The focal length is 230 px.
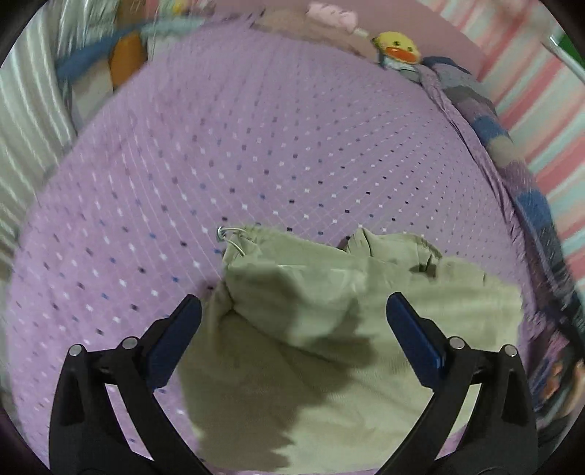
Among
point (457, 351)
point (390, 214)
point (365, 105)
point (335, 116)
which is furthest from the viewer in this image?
point (365, 105)

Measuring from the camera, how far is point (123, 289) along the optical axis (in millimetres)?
254

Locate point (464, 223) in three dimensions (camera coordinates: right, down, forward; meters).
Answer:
(0.512, -0.029, 0.522)

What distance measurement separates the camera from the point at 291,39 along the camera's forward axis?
0.763 m

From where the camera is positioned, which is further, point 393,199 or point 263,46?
point 263,46

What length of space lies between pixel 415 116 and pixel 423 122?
0.139 ft

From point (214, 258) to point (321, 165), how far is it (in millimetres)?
281

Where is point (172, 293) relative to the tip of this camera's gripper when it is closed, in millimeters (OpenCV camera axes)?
(-168, 50, 147)

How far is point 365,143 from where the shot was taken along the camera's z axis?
1.705 ft

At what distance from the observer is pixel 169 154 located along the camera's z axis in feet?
1.198

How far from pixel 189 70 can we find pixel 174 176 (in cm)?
42.9

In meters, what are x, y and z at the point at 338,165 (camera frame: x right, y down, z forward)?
(0.100, -0.145, 0.459)

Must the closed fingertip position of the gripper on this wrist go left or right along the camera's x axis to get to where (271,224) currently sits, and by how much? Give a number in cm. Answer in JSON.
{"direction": "left", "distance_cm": 3.3}

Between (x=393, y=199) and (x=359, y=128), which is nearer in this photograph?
(x=393, y=199)

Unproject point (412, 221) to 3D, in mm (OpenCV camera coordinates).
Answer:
(271, -25, 452)

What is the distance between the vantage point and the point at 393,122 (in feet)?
2.036

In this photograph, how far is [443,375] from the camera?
54 mm

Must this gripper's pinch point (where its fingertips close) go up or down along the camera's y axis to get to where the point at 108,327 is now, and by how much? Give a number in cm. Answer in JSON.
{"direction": "down", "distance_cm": 10.2}

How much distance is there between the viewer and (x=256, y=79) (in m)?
0.533

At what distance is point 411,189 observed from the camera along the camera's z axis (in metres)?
0.496

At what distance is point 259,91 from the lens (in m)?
0.508

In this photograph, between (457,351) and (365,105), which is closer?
(457,351)

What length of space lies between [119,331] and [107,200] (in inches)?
8.89

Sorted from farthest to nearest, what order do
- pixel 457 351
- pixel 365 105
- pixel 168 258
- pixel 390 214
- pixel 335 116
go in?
pixel 365 105 → pixel 335 116 → pixel 390 214 → pixel 168 258 → pixel 457 351

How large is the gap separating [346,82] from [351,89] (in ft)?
0.176

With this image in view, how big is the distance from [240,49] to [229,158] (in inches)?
23.13

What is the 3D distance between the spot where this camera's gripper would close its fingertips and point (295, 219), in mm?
255
